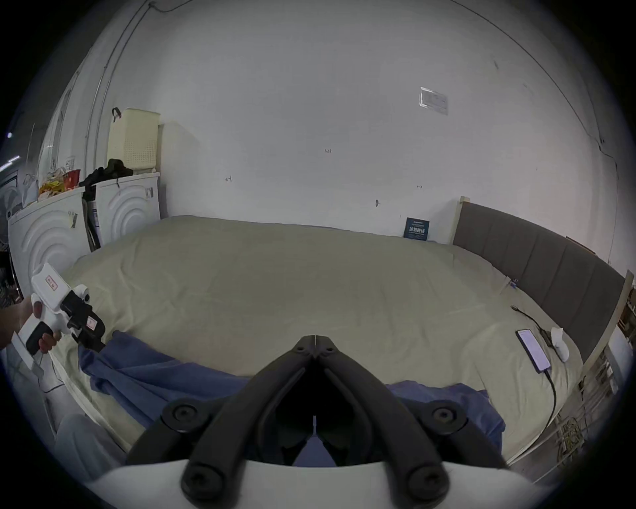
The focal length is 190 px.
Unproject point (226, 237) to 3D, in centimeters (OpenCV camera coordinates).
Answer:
(-41.0, -7.9, 78.2)

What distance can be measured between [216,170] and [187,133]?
0.430 m

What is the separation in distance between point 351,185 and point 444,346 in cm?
98.8

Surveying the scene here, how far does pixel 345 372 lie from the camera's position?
7.0 cm

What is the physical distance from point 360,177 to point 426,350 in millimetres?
1002

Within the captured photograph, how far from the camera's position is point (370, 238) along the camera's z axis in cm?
97.4

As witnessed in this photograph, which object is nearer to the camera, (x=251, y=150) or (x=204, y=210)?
(x=251, y=150)

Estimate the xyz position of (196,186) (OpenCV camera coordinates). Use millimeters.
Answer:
(-881, -500, 1127)

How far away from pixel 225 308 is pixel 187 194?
4.082ft

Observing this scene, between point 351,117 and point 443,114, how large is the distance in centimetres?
65.2

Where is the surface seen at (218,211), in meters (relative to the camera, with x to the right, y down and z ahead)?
(-0.707, -0.304, 1.193)

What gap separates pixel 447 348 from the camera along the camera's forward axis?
0.304 meters

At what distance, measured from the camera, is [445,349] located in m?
0.304

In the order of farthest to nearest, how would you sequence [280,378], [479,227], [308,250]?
[479,227]
[308,250]
[280,378]

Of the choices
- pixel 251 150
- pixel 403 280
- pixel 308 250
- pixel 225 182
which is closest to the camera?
pixel 403 280

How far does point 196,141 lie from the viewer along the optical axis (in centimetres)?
100.5

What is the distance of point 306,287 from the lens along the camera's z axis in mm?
487

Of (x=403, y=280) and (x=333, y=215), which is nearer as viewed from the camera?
(x=403, y=280)

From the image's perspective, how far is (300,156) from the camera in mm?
1036

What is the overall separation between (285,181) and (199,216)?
71.7 cm

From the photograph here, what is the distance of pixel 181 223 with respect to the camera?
3.060ft

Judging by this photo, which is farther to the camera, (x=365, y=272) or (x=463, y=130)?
(x=463, y=130)

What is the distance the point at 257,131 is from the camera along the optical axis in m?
0.981
